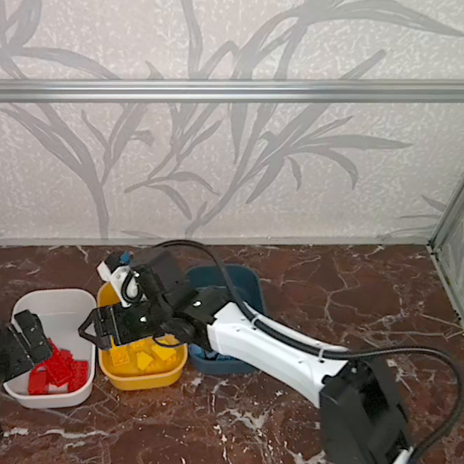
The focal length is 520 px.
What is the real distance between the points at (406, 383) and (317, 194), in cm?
45.0
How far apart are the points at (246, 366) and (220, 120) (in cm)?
56.8
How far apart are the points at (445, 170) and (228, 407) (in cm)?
70.0
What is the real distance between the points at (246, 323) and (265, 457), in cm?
35.5
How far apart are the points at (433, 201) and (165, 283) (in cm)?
79.0
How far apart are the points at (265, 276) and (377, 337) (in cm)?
26.7
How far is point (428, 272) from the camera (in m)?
1.18
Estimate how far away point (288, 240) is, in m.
1.27
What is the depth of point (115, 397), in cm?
97.3
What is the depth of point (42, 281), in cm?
116.3
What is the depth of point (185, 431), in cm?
93.5
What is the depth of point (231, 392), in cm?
98.6
